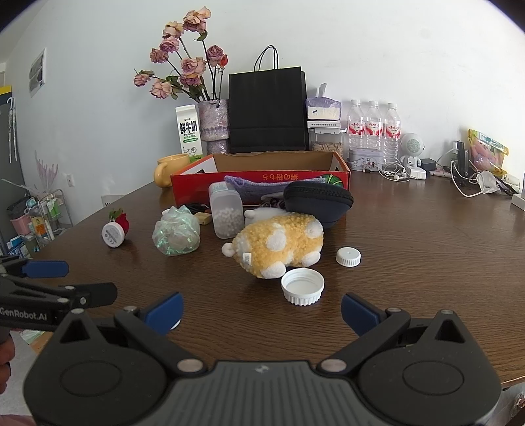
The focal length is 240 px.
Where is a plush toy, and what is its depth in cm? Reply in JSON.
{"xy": [272, 244], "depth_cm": 22.1}
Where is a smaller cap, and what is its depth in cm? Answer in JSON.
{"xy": [348, 256], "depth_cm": 26.8}
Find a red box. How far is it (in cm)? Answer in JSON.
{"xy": [323, 162], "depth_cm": 59.7}
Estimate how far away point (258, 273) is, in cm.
22.9
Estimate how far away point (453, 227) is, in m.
0.333
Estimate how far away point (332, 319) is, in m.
0.202
